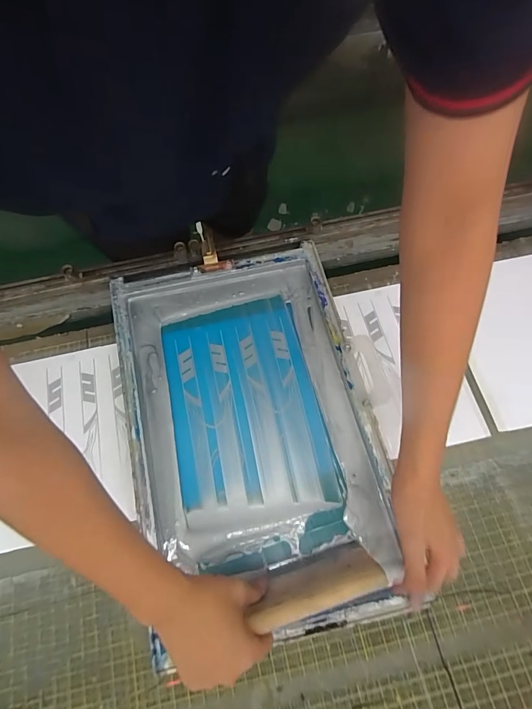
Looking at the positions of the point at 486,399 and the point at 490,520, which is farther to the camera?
the point at 486,399

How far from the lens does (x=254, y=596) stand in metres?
0.472

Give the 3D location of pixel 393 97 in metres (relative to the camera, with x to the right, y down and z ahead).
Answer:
(0.545, -1.107, 1.571)

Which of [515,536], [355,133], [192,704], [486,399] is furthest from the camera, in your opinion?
[355,133]

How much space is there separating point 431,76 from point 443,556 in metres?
0.483

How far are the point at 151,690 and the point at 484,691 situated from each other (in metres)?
0.459

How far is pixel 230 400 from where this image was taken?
2.128ft

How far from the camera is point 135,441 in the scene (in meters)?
0.599

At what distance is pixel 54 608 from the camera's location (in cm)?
55.3

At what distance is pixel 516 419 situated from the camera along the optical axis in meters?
0.656

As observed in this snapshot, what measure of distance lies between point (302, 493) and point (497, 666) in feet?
1.129

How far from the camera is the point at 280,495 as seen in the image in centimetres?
60.3

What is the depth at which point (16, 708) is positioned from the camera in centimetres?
51.6

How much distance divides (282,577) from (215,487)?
0.161 m

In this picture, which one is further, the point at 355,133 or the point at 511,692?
the point at 355,133

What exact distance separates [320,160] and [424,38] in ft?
5.524

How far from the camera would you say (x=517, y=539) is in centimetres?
60.2

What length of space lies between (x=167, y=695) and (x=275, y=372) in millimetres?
485

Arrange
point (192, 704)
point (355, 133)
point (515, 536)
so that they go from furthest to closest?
point (355, 133) → point (515, 536) → point (192, 704)

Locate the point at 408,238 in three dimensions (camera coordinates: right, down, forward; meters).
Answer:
(0.136, -0.112, 0.357)

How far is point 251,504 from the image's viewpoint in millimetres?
598

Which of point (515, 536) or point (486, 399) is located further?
point (486, 399)

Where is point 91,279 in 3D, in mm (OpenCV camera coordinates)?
(-342, -147, 700)
